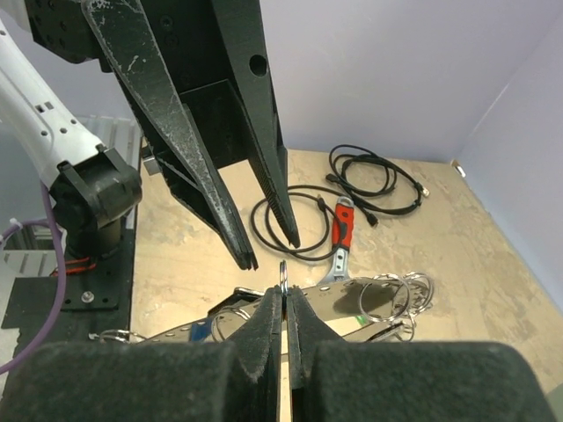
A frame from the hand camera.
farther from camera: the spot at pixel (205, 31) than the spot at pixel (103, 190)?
No

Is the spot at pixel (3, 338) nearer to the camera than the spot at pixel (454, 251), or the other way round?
The spot at pixel (3, 338)

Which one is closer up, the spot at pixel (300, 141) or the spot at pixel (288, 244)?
The spot at pixel (288, 244)

